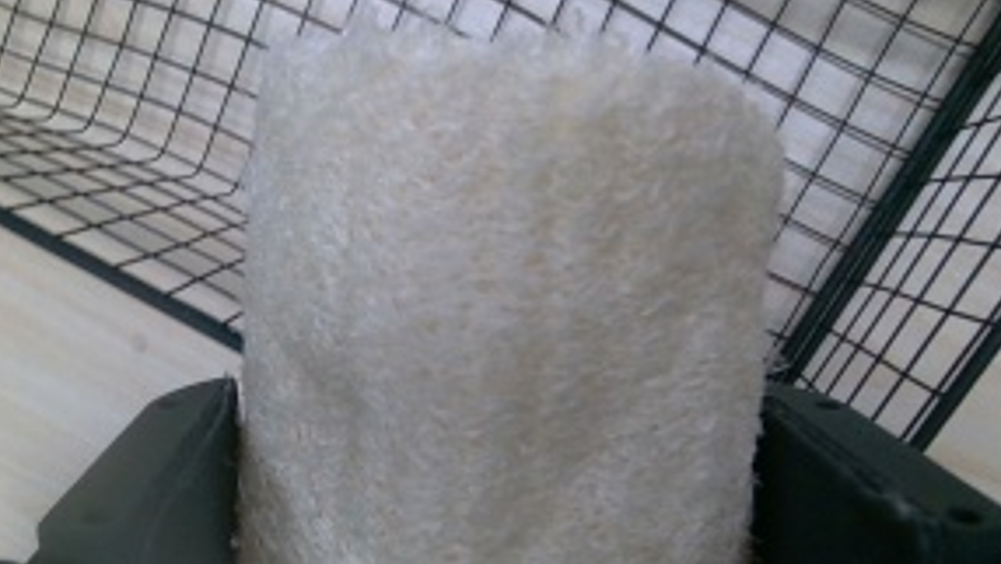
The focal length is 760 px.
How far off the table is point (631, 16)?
Measured up from the table, point (631, 16) is at 0.0 inches.
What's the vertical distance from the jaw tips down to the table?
The tool tip's height over the table is 4.3 inches.
